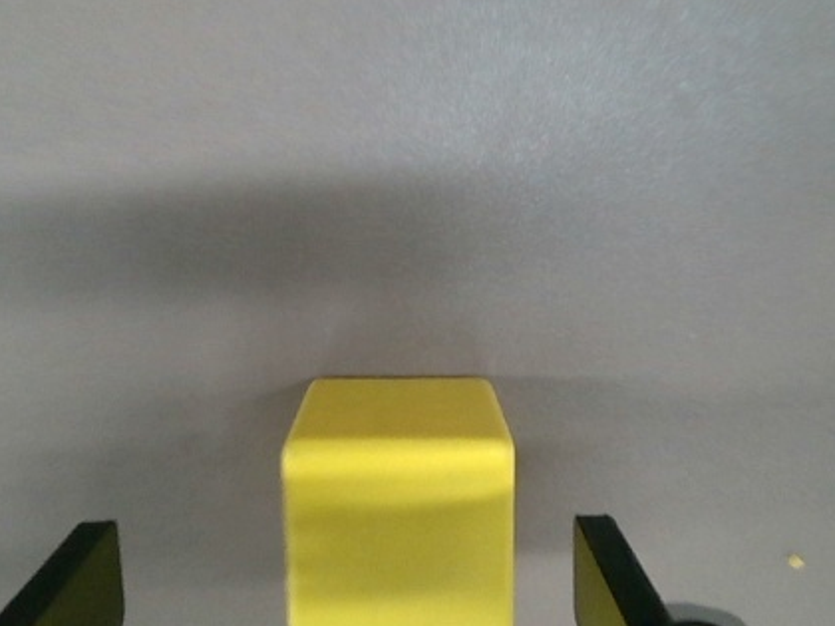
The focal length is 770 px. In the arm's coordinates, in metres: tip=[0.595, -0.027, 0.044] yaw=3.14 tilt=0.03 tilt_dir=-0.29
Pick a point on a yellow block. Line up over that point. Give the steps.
Yellow block: pixel (396, 462)
Going straight down, the gripper lands at: (348, 531)
Gap right in the picture: about 0.010 m
Gap up in the picture: about 0.016 m
Picture right, in the arm's axes = (cos(yaw), sin(yaw)) = (cos(3.14), sin(3.14)) = (-1.000, 0.002)
Picture up, in the arm's axes = (-sin(yaw), cos(yaw)) = (-0.002, -1.000)
Move = gap right * picture right + gap up * picture up = 0.010 * (-1.000, 0.002) + 0.016 * (-0.002, -1.000) = (-0.010, -0.016) m
Goal = tip + move = (0.595, -0.027) + (-0.010, -0.016) = (0.585, -0.043) m
Length of the move = sqrt((-0.010)^2 + (-0.016)^2) = 0.019 m
Lined up already (within 0.02 m)? 0.019 < 0.02, so yes
